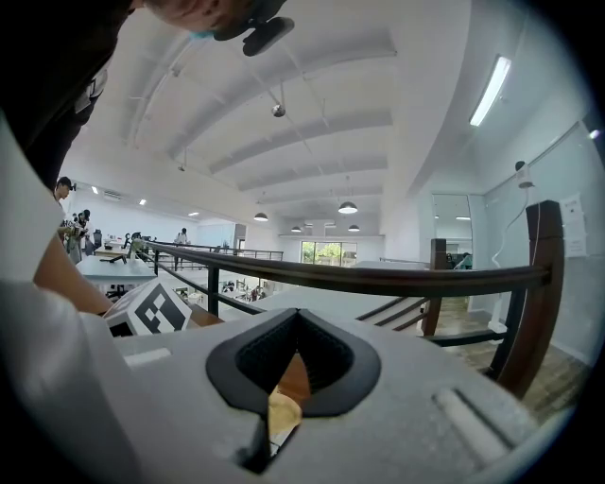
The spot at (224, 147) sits 3.37m from the camera.
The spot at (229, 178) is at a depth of 4.88m.
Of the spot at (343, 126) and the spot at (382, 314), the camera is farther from the spot at (343, 126).
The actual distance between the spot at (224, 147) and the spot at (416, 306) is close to 5.34m.
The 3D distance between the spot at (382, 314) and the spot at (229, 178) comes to 5.98m.
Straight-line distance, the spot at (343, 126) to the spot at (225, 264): 3.48m.
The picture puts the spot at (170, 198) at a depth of 3.69m.
